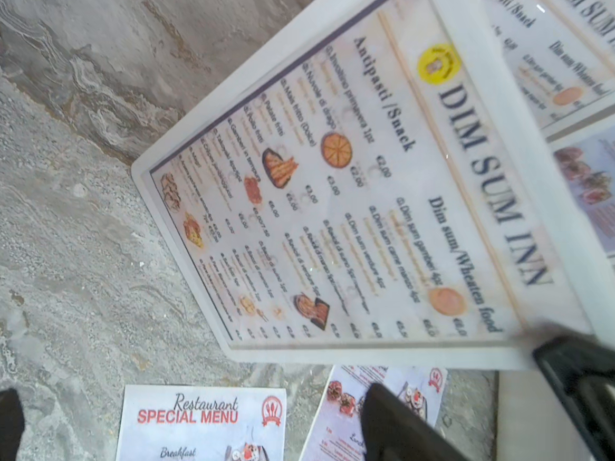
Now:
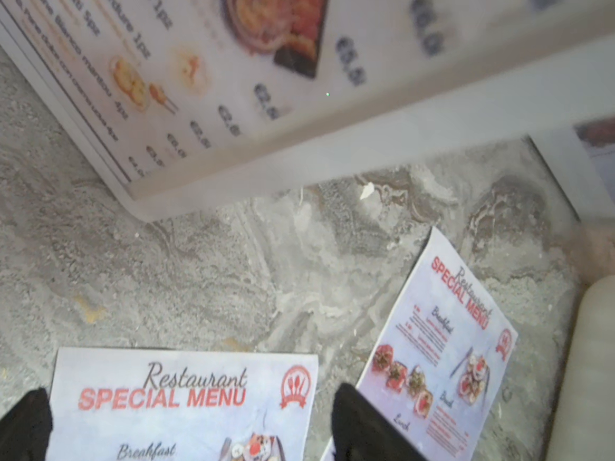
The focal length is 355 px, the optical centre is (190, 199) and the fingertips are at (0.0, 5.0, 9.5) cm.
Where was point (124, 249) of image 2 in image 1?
[158, 324]
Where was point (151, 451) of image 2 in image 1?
[180, 452]
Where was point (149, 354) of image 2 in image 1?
[175, 388]
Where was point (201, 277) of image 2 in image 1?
[204, 338]
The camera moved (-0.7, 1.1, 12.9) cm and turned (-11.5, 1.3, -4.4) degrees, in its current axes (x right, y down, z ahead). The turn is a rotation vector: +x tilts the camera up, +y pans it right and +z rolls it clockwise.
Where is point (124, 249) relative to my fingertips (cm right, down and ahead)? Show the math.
Match in image 1: (158, 324)
Lens distortion: small
Corrected for the turn = (158, 324) rotated by (11.5, -1.3, 4.4) degrees = (145, 246)
Parallax in x = 145 - 124 = 21 px
Pixels from centre = 145 - 190 = -45 px
Depth = (focal length * move right - pixels from centre * move ahead) / parallax = (355 * (-0.7) - (-45) * 12.9) / 21 = (-248.5 - (-580.5)) / 21 = 332 / 21 = 15.8 cm
Right of the camera = (x - centre x) * depth / focal length = (124 - 190) * 15.8 / 355 = -2.9 cm
Down from the camera = (y - centre y) * depth / focal length = (249 - 199) * 15.8 / 355 = 2.2 cm
Offset = (right, down, depth) - fingertips = (-2.9, 2.2, 15.8) - (0.0, 5.0, 9.5) = (-2.9, -2.8, 6.3) cm
Between the fingers? no
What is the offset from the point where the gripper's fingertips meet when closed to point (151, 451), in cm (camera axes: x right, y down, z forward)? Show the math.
Match in image 1: (180, 452)
Lens distortion: small, but non-square pixels can throw off triangulation
Estimated depth ≈ 16.0 cm
Right of the camera ≈ -1.8 cm
Down from the camera ≈ 10.6 cm
Offset = (right, down, depth) - fingertips = (-1.8, 10.6, 16.0) - (0.0, 5.0, 9.5) = (-1.8, 5.6, 6.5) cm
Between the fingers? no
